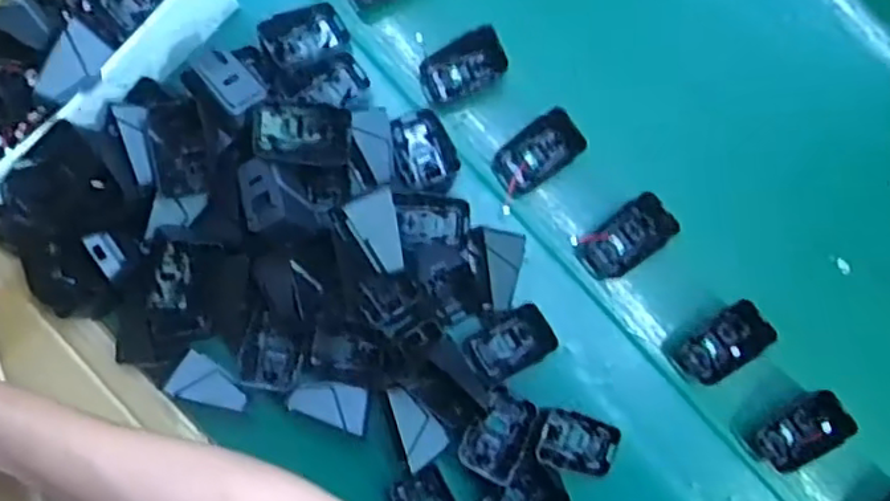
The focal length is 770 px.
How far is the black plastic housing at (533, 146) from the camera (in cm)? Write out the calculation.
Endpoints: (498, 181), (574, 124)
Actual size ~ 7.5 cm
Size in pixels = sqrt((574 - 498)**2 + (181 - 124)**2) = 95 px
Depth = focal length * actual size / size in pixels = 770 * 7.5 / 95 = 60.8 cm
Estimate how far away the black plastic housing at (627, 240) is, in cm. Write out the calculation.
Endpoints: (586, 269), (666, 209)
Actual size ~ 7.8 cm
Size in pixels = sqrt((666 - 586)**2 + (269 - 209)**2) = 100 px
Depth = focal length * actual size / size in pixels = 770 * 7.8 / 100 = 60.1 cm
